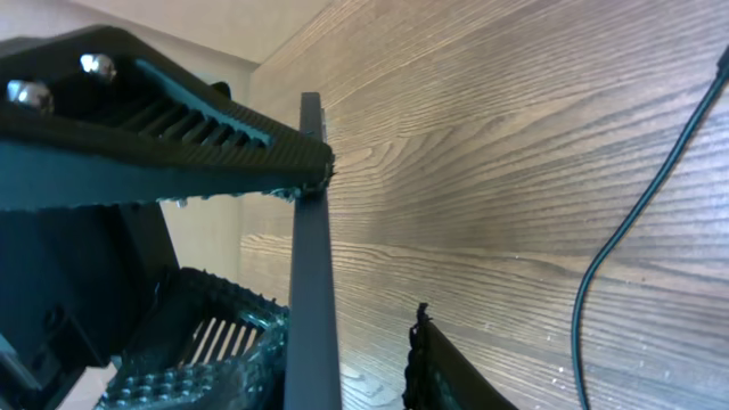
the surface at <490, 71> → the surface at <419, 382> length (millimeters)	322
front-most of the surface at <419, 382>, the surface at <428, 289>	surface at <419, 382>
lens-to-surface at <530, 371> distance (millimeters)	291
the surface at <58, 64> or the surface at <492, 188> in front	surface at <58, 64>
